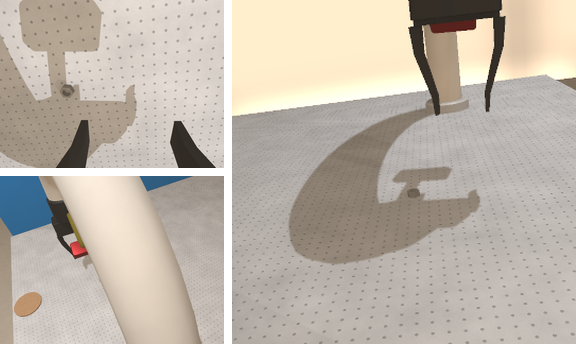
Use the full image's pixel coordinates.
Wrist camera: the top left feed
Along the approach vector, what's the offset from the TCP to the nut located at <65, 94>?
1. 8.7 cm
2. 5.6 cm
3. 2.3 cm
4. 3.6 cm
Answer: 1. 8.7 cm
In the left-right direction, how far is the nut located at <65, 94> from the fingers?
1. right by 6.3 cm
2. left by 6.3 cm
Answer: 2. left by 6.3 cm
